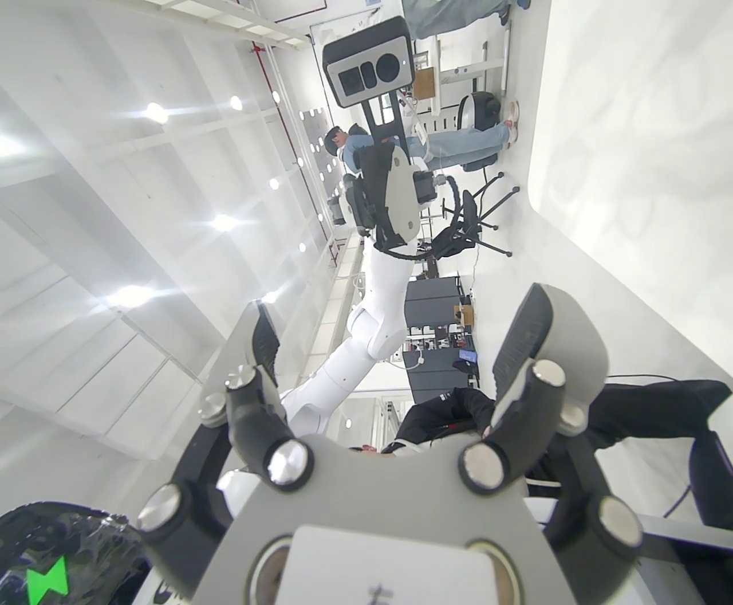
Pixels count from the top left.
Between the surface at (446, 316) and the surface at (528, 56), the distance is 359.4 cm.
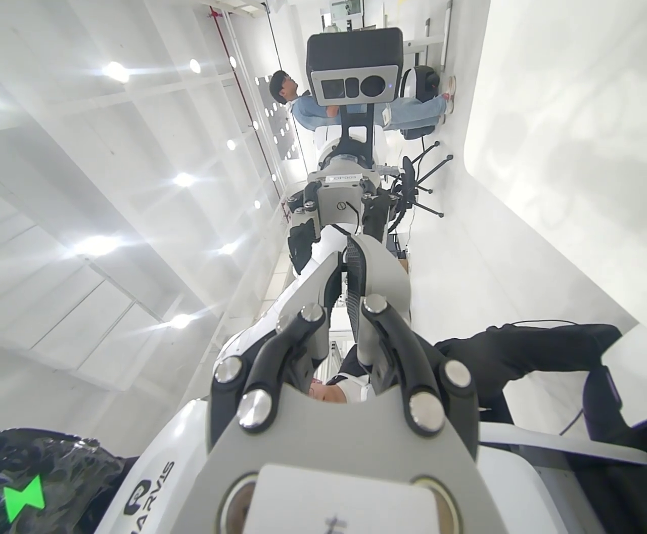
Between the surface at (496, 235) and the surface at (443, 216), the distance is 100.9 cm.
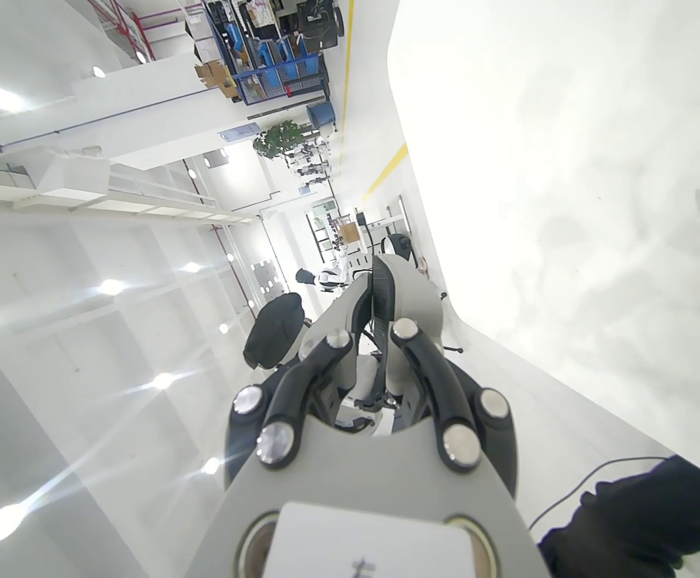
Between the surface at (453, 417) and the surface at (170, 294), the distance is 590.6 cm.
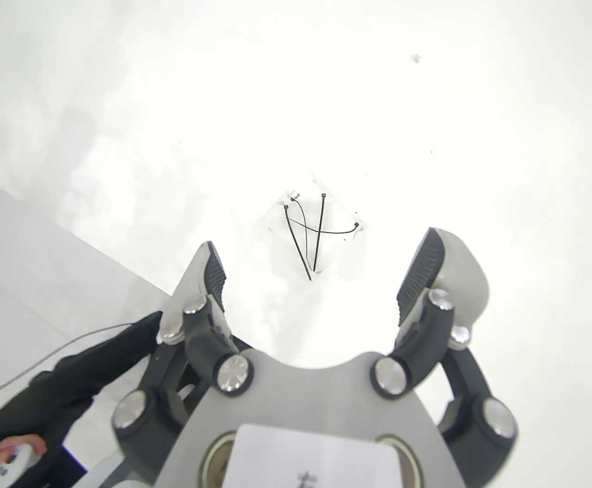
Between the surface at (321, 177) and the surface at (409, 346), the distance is 21.9 cm.
